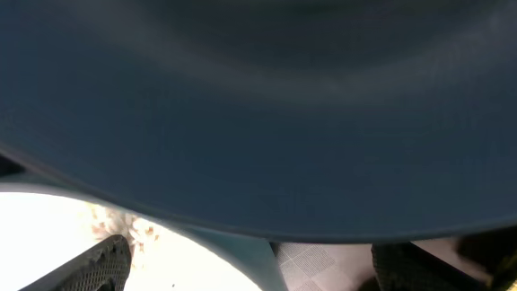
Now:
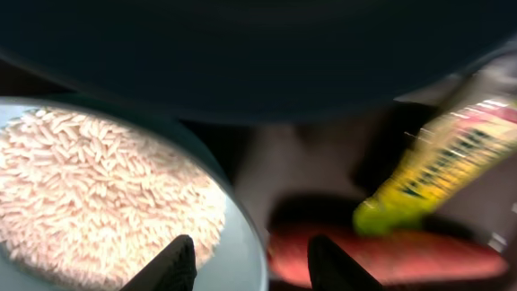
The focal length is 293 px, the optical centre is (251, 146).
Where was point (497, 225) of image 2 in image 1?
out of view
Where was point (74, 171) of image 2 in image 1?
hidden
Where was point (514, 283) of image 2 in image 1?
out of view
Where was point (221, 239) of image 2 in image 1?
out of view
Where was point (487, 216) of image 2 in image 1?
out of view
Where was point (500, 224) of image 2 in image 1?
out of view
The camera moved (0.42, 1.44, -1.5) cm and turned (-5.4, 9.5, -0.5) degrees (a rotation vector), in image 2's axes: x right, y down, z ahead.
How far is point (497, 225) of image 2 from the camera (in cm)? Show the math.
In image 1: out of view, so can't triangulate
Estimated depth ≈ 16.5 cm
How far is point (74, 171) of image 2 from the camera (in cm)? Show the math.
In image 1: hidden, so can't triangulate
Estimated depth ≈ 11.5 cm
